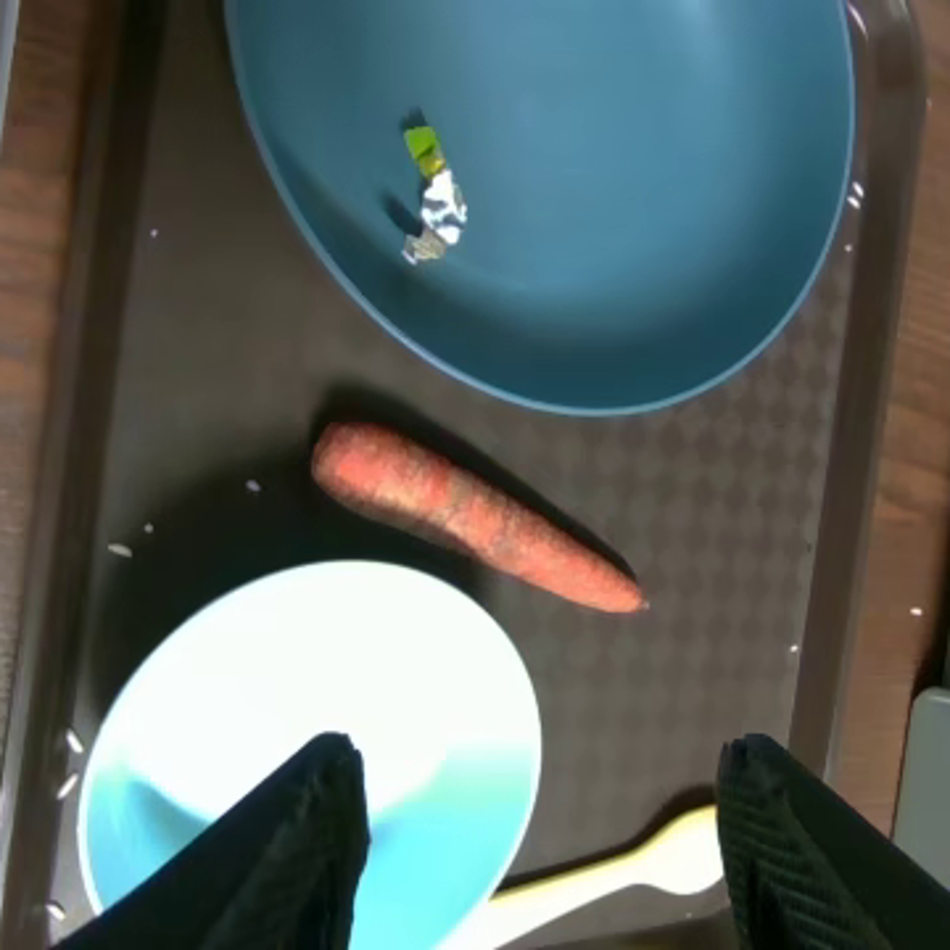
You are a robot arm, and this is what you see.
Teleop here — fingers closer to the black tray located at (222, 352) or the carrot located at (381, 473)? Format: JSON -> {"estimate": "carrot"}
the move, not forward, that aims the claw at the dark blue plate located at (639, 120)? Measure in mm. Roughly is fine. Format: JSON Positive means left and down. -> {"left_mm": -36, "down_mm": -53}
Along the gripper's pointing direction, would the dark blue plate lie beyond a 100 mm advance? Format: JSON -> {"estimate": true}
